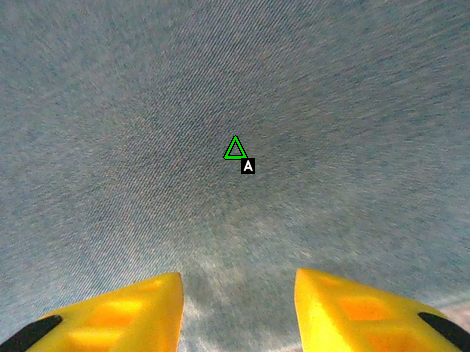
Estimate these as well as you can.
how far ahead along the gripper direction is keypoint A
4.8 centimeters
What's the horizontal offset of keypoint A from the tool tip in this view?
left 0.1 centimeters
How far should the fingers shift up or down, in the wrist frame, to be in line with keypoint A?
up 3.1 centimeters
